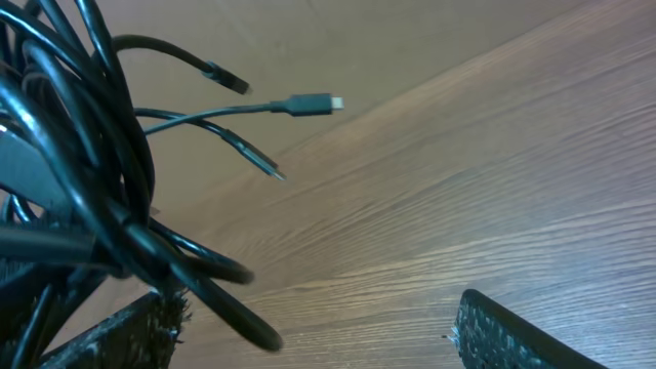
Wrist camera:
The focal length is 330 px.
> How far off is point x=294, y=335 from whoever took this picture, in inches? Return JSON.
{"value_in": 20.7}
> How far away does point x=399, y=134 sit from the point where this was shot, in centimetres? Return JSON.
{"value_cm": 64.1}
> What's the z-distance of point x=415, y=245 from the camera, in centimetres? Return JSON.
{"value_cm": 49.1}
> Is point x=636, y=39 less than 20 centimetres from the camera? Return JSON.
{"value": false}
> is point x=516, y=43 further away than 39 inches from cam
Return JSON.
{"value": false}
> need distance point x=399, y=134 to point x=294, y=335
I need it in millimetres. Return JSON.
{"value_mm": 403}
